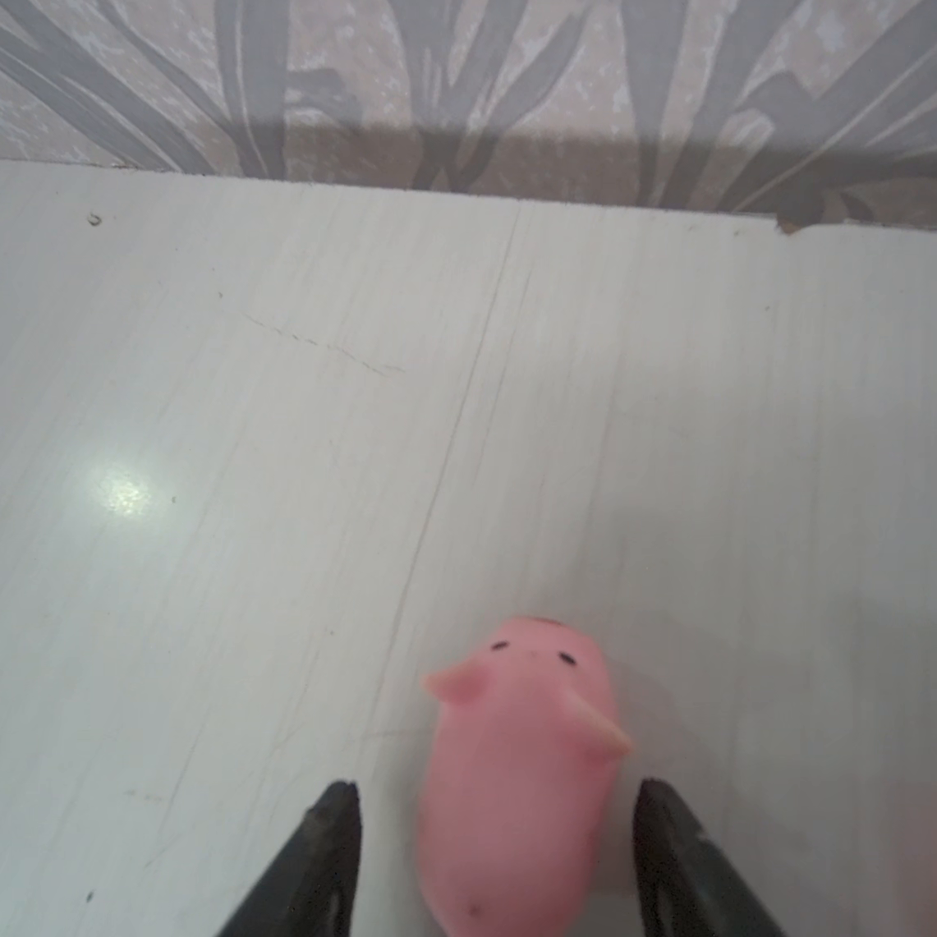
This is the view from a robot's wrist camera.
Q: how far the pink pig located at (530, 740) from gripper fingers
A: approx 2.1 cm
